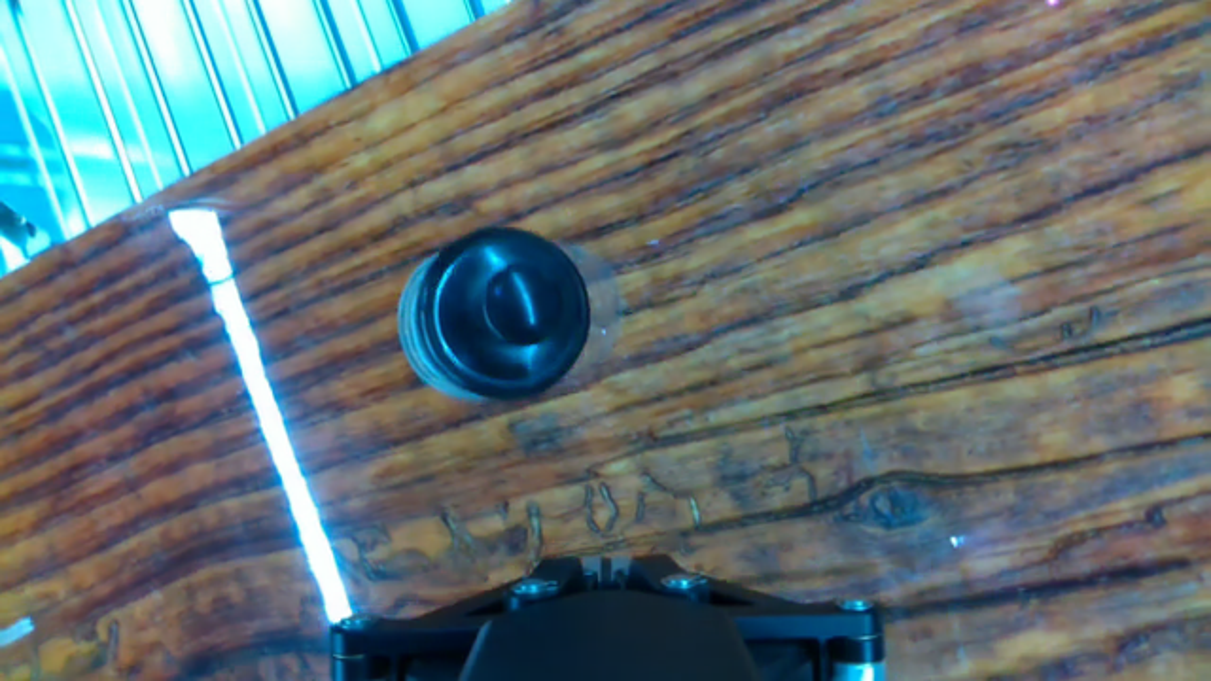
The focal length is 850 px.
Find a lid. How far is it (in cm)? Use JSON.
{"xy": [502, 299], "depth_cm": 28.1}
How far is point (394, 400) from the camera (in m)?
0.464
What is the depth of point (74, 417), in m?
0.540
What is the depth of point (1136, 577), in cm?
35.8
